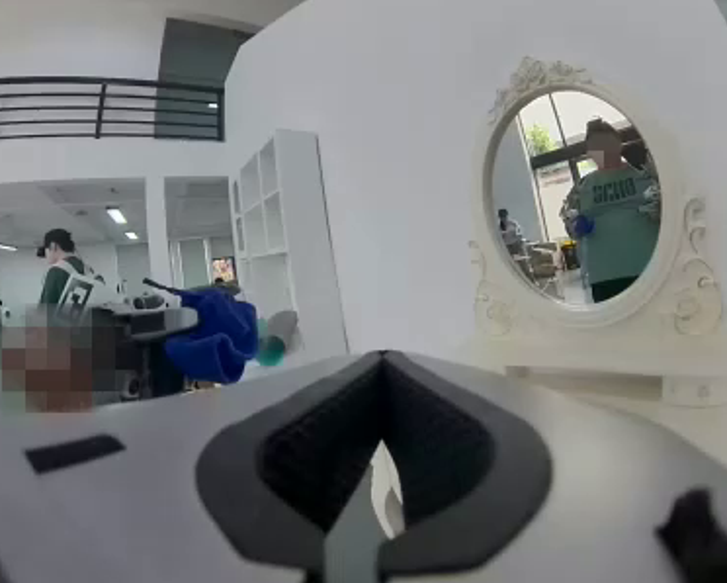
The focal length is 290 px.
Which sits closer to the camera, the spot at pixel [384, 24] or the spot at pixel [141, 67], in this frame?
spot at pixel [384, 24]
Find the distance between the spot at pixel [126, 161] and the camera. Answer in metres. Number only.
2.77
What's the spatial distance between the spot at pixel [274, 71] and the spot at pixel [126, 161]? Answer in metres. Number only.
2.34
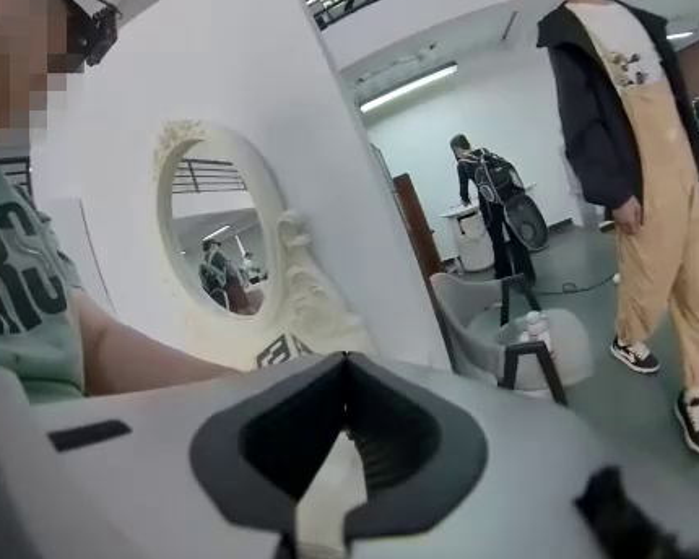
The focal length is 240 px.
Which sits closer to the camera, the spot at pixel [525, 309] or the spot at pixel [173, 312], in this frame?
spot at pixel [173, 312]
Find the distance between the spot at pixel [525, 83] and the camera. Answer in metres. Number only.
2.10
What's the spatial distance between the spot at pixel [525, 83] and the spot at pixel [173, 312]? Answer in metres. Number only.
4.11
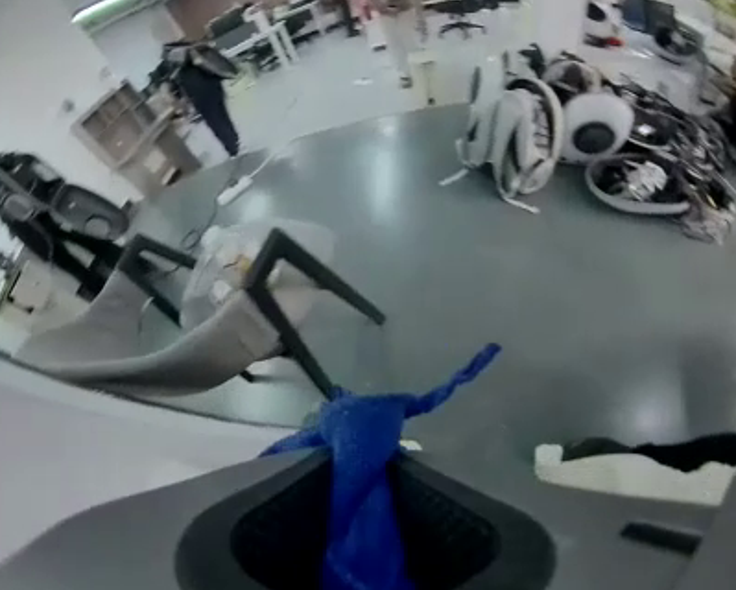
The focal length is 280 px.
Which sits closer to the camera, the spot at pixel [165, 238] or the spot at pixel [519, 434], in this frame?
spot at pixel [519, 434]
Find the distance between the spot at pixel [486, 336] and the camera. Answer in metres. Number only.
0.84
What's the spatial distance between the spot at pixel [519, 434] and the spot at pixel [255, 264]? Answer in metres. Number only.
0.77
